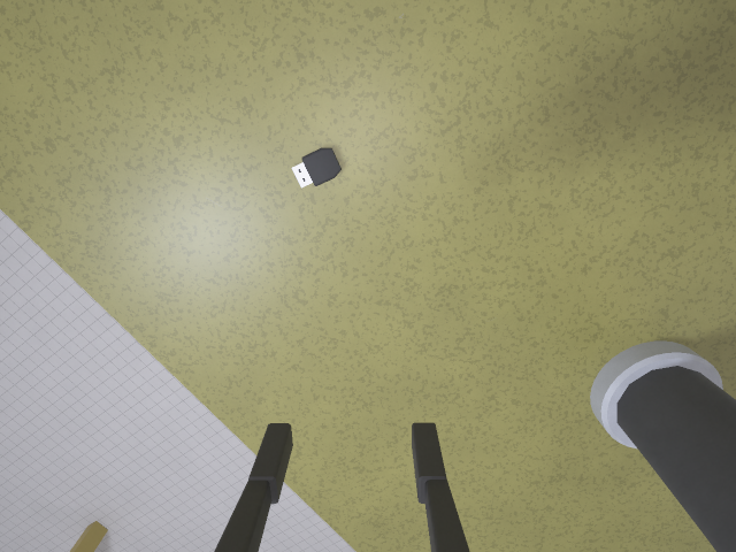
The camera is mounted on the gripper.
the plug at (x=317, y=167) camera range (mm) = 263
the surface at (x=112, y=376) depth estimate (mm) = 1318
the surface at (x=484, y=47) depth estimate (mm) = 245
which farther the surface at (x=286, y=536) or the surface at (x=22, y=4) = surface at (x=286, y=536)
